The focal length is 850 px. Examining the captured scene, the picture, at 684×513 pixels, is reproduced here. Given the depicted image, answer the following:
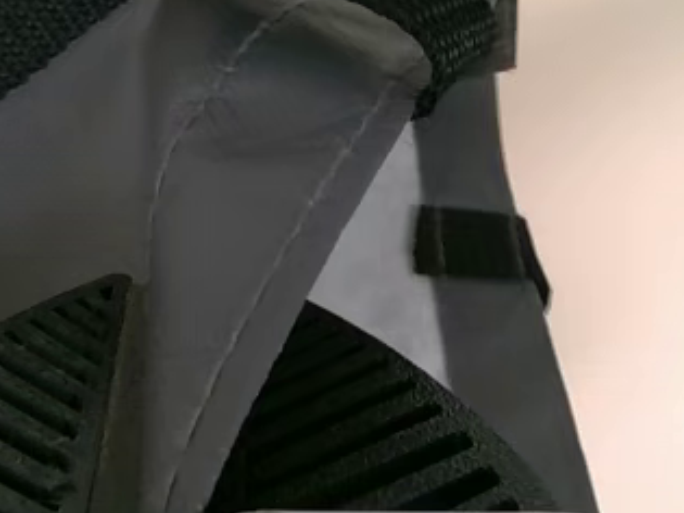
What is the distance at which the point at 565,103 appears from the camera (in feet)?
1.57

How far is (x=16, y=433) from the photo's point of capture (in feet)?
0.29

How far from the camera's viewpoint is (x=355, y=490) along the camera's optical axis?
88 millimetres

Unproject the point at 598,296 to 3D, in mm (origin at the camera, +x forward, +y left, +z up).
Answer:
(438, -125, -19)

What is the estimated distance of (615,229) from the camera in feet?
1.49

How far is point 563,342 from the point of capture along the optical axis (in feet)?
1.40

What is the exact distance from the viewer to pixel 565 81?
48.6 centimetres

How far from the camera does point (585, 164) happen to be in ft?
1.53

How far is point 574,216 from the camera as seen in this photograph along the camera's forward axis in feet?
1.49

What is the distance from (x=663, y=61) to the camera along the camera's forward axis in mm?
500

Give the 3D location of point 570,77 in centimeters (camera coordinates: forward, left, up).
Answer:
(48.8, -12.6, 10.0)
